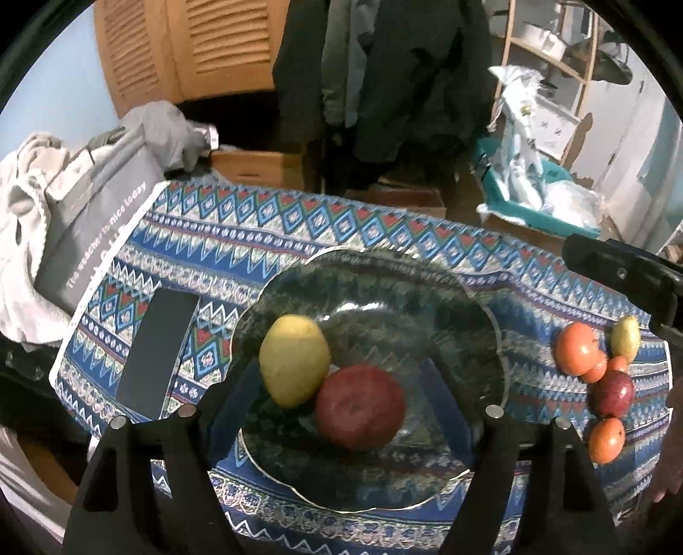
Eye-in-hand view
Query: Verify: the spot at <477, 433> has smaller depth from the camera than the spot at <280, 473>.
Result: Yes.
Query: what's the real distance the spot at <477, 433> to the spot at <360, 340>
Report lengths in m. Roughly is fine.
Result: About 0.20 metres.
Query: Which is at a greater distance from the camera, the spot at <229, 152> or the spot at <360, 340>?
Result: The spot at <229, 152>.
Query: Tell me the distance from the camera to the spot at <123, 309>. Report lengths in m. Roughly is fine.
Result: About 0.26 metres.
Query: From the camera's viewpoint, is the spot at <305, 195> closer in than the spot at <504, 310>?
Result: No.
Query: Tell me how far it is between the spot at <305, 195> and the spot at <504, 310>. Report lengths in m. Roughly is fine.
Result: About 0.30 metres.
